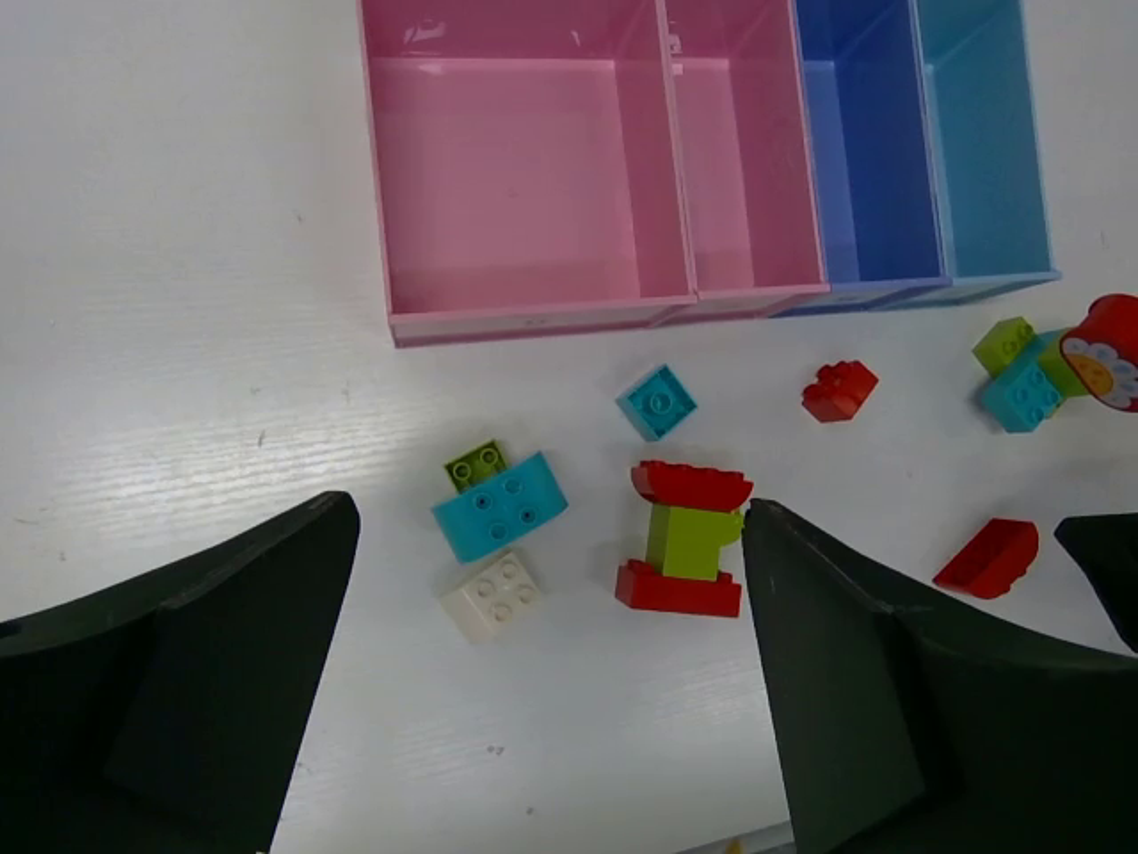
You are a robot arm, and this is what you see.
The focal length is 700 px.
**Question:** A list of the two items meant to run from left to right was accidentally written right to left. Which item heads that mistaken list, the small teal square brick at (658, 401) or the small yellow-green brick at (1009, 337)?
**Answer:** the small yellow-green brick

**Question:** To bring the small teal square brick at (658, 401) into the middle of the view after focusing on the small yellow-green brick at (1009, 337), should I tell the operator to pan left or right?
**Answer:** left

